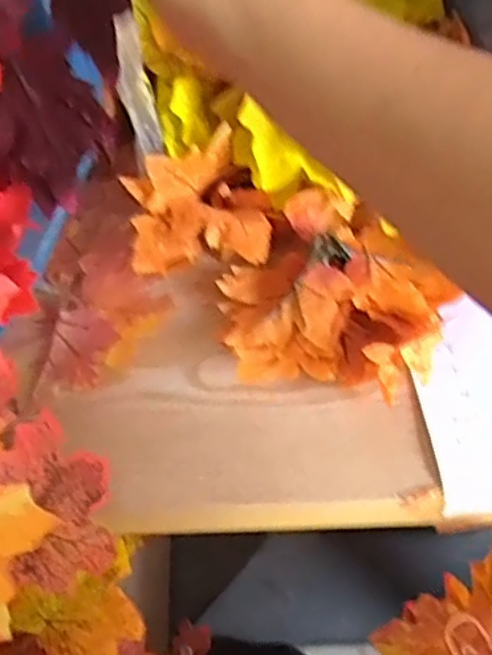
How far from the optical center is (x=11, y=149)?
1.455 ft

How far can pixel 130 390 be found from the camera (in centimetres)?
46.9

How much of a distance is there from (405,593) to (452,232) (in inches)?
35.64

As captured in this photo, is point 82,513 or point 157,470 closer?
point 82,513

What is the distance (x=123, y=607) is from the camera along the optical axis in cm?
43.5

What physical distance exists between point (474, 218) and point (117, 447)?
275mm

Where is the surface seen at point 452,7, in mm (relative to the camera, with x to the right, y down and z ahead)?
(134, -207, 506)

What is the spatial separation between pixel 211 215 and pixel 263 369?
0.105 m

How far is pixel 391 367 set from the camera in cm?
44.1

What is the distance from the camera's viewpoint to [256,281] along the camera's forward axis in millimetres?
508

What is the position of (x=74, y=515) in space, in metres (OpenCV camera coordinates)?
(-0.091, 0.100, 0.392)

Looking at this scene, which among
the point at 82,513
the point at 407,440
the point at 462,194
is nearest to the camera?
the point at 462,194

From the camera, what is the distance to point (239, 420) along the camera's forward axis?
0.458m

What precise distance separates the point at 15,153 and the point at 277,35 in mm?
223

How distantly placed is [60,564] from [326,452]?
16.7cm

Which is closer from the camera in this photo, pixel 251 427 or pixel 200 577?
pixel 251 427

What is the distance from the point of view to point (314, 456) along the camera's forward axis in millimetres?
449

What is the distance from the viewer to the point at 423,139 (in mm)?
252

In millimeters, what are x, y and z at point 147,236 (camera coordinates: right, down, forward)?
(-63, -58, 488)

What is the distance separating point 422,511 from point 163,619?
777 millimetres

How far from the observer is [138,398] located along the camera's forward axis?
466 millimetres

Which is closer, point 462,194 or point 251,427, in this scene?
point 462,194

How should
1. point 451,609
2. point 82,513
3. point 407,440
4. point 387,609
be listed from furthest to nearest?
point 387,609, point 451,609, point 407,440, point 82,513
